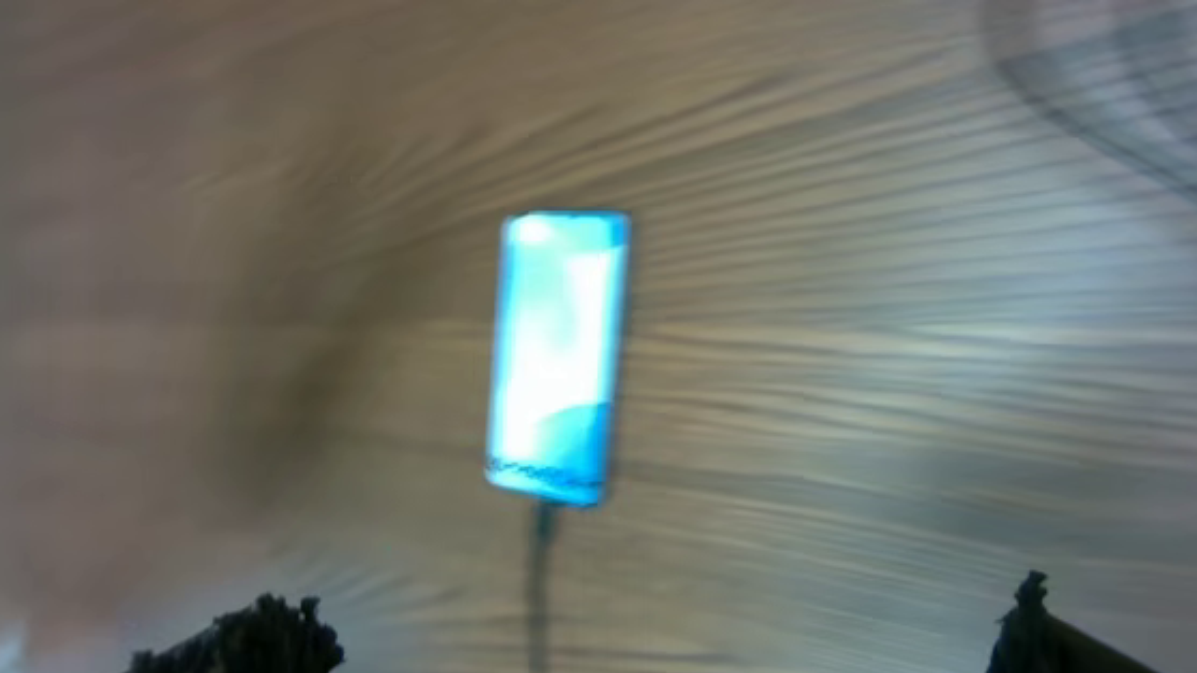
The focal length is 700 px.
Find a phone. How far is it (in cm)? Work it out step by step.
Location: (564, 267)
Opposite edges: (546, 499), (567, 212)
Size in pixels = sqrt((567 - 546)^2 + (499 - 212)^2) = 288 px
True size ≈ 16.0 cm
Depth = focal length * true size / size in pixels = 700 * 16.0 / 288 = 38.9 cm
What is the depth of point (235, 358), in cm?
53.9
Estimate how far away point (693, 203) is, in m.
0.35
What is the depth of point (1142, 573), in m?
0.27
